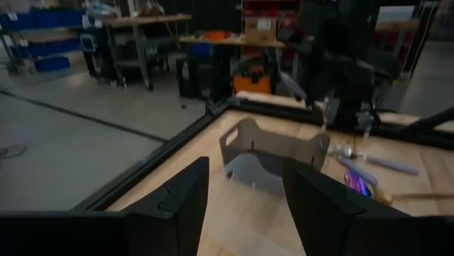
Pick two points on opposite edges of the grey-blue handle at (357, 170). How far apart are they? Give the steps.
Actual span ~ 9.8 cm
Edges: (338, 157), (377, 184)
Span in pixels = sqrt((377 - 338)**2 + (184 - 157)**2) = 47 px
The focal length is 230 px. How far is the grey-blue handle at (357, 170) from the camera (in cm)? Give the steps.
Depth = focal length * actual span / span in pixels = 230 * 9.8 / 47 = 48.0 cm
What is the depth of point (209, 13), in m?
4.011
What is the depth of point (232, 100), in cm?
82.3
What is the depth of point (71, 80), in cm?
427.1
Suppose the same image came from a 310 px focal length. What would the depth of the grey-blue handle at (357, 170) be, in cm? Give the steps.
Depth = focal length * actual span / span in pixels = 310 * 9.8 / 47 = 64.6 cm
